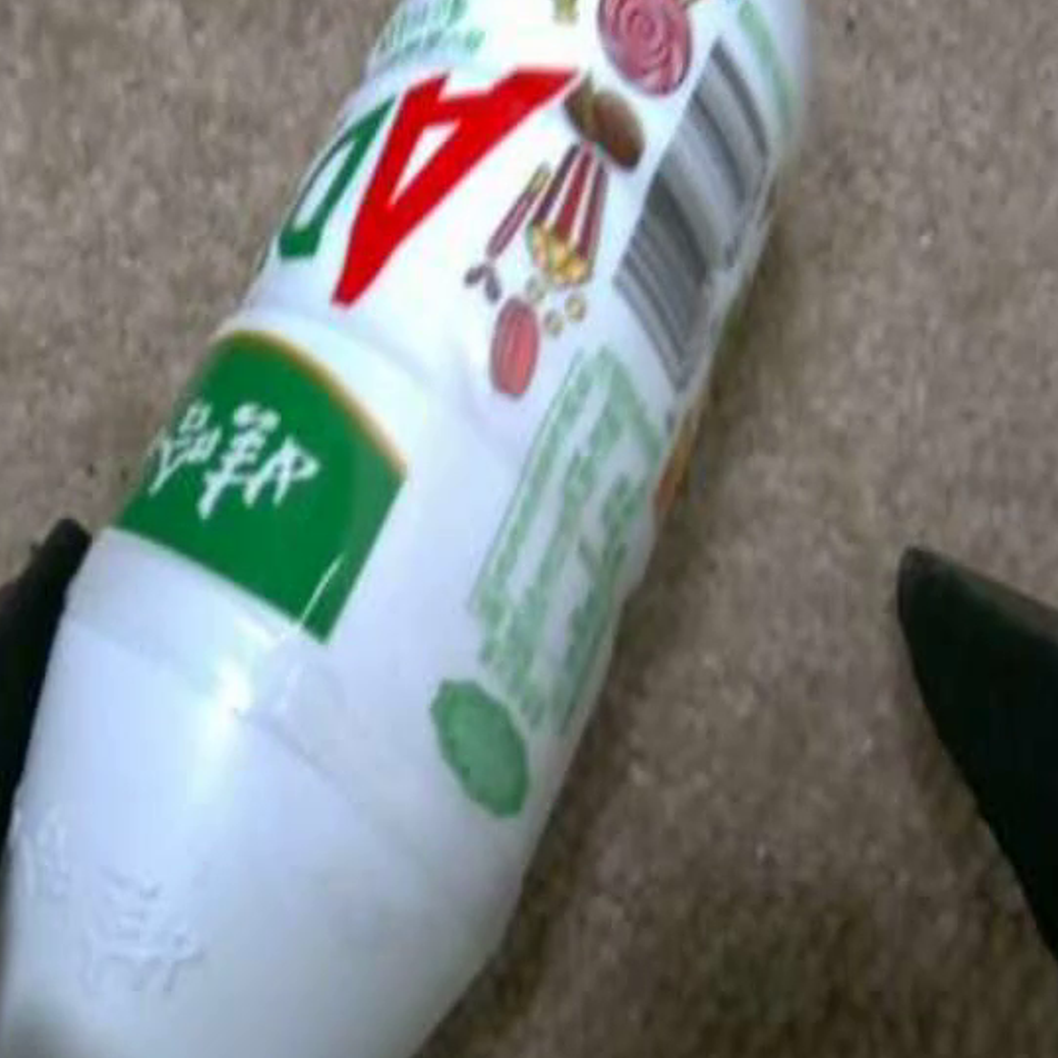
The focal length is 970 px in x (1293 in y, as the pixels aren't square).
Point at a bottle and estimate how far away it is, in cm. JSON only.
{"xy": [327, 663], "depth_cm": 9.2}
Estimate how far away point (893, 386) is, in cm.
14.9
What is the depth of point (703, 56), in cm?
11.4
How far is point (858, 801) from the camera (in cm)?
13.4
